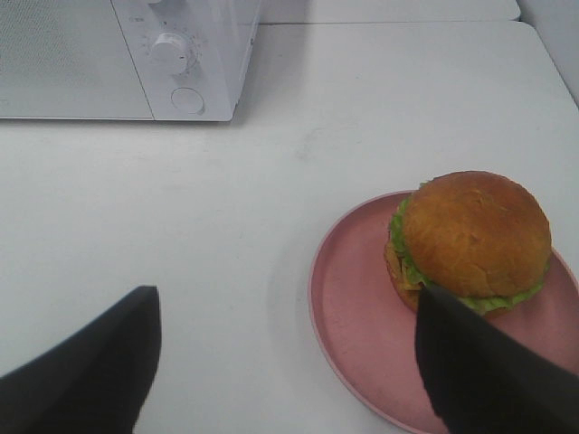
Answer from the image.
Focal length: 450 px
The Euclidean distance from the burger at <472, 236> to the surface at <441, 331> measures 21.4 cm.
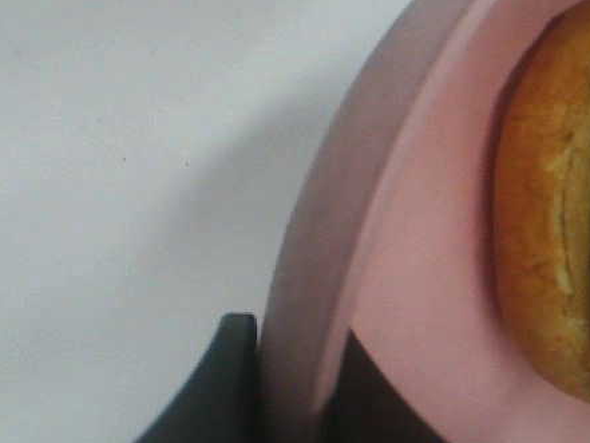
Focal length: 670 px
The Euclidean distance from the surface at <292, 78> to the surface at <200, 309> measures 11.7 cm.
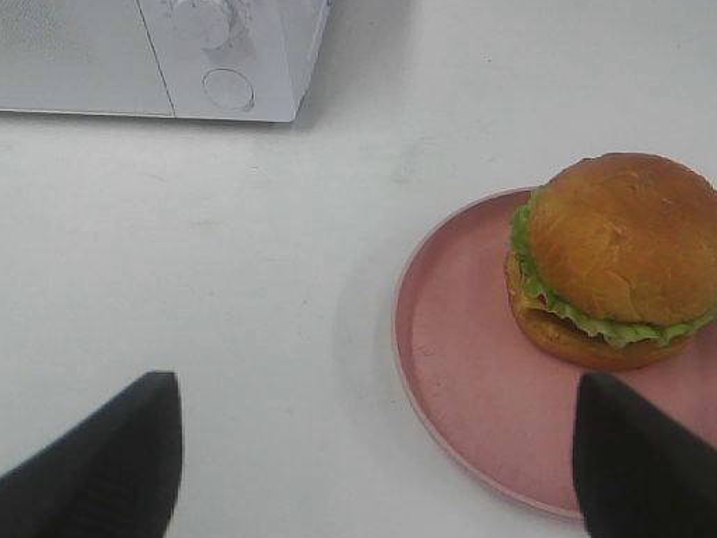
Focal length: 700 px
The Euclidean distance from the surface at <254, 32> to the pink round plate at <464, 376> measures 26.2 cm.
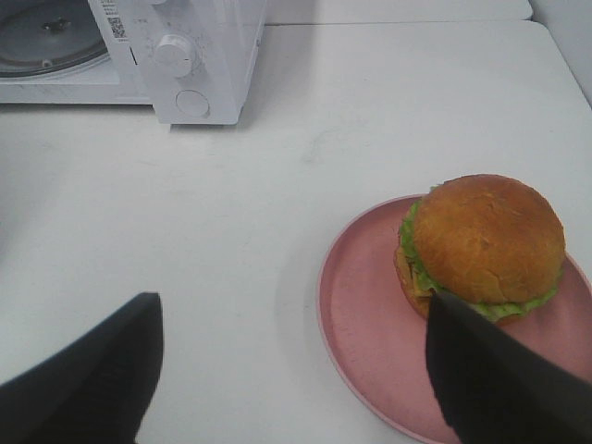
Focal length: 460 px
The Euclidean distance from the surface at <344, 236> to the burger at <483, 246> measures 12.7 cm.
